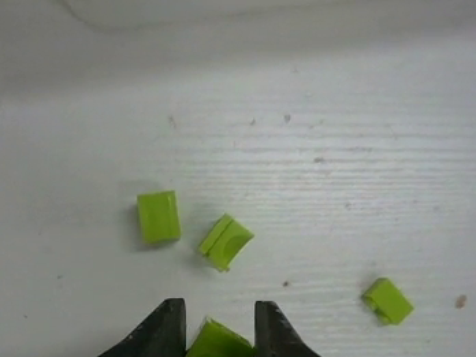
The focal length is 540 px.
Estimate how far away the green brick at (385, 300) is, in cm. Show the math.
Actual size ≈ 1.7 cm
Endpoints: (372, 286), (403, 319)
Size in pixels = √((403 − 372)² + (319 − 286)²) = 45 px
Distance = focal length × actual size ÷ size in pixels = 540 × 1.7 ÷ 45 = 20.4 cm
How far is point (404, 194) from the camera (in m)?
0.21
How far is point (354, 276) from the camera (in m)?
0.20
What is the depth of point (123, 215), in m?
0.19
